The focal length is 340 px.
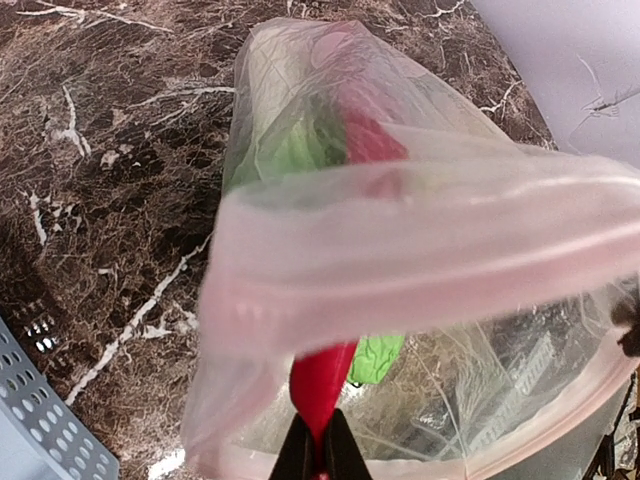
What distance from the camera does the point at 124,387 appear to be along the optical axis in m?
0.20

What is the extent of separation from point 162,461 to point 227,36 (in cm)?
35.8

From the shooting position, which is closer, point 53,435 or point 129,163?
point 53,435

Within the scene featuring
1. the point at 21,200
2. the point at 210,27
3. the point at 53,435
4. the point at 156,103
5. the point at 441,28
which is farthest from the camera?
the point at 441,28

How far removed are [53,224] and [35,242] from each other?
19 mm

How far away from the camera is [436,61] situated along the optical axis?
37.7 cm

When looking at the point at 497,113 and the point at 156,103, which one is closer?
the point at 156,103

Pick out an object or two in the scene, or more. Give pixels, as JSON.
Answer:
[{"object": "zipper", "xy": [420, 270]}, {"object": "red chilli", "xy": [321, 385]}]

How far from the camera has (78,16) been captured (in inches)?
8.47

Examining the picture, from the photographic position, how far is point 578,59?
1.364ft

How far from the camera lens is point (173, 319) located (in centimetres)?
22.3

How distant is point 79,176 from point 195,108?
10.5cm

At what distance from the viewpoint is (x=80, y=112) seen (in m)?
0.21

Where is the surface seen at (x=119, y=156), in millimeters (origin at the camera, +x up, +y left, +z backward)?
(63, 142, -222)

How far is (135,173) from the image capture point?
226mm

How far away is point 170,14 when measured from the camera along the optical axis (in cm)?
25.1

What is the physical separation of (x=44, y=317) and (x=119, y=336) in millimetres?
59

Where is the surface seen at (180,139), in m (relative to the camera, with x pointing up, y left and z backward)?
(0.078, 0.100, -0.242)
